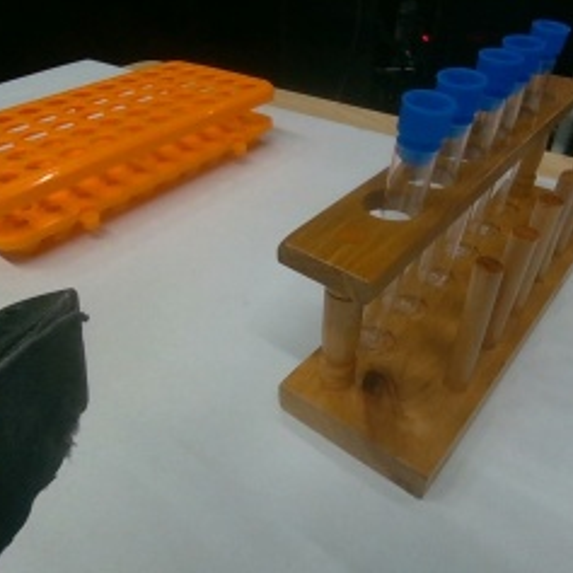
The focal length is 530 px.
I'm curious how wide the blue cap located at (x=426, y=107) is. Measure in mm. Number only.
16
What's the distance to the wooden rack located at (x=390, y=400) from the camera position? Measure in mm. Number only.
206
Pick the farther one: the orange rack located at (x=49, y=165) or the blue cap located at (x=426, y=107).
orange rack
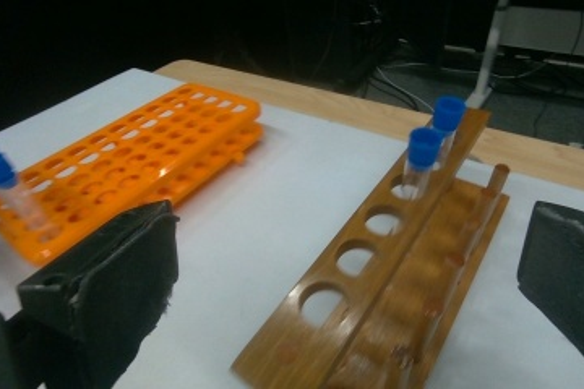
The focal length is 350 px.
I'm curious how wide the blue-capped tube located at (x=424, y=138) is. Measure in mm. Number only.
13
What's the distance to the blue-capped tube located at (x=424, y=138) from the camera position? Measure in mm. Number only.
179
Pick the farther one: the orange tube rack located at (x=143, y=162) or the blue cap located at (x=451, y=107).
orange tube rack
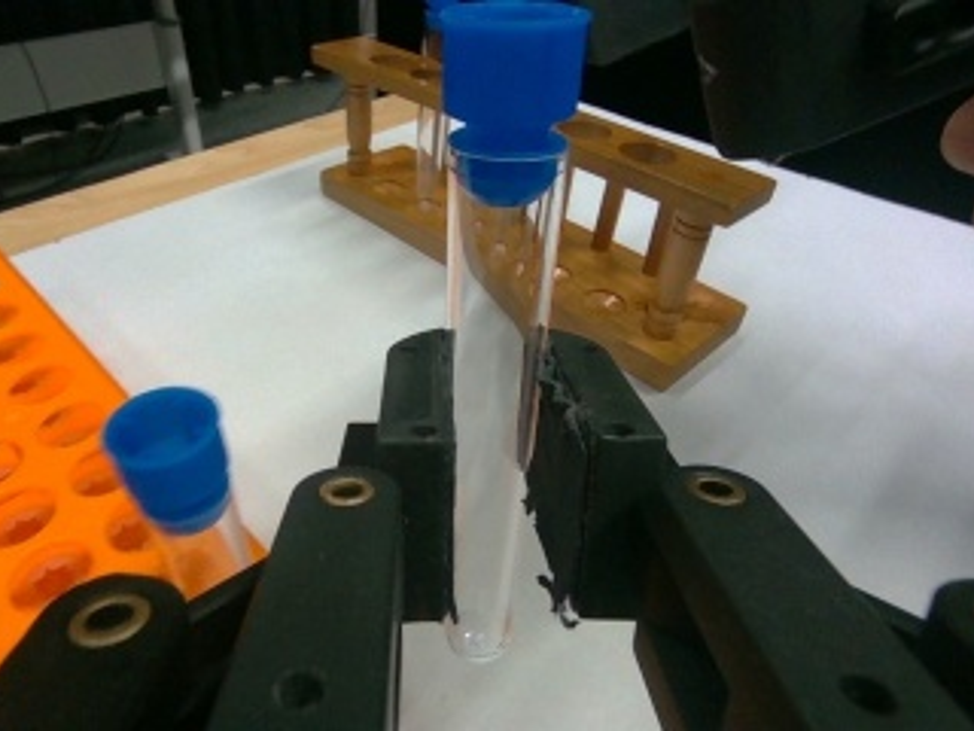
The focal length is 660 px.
What's the distance to the wooden rack from the camera position? Measure in mm. Number only.
303
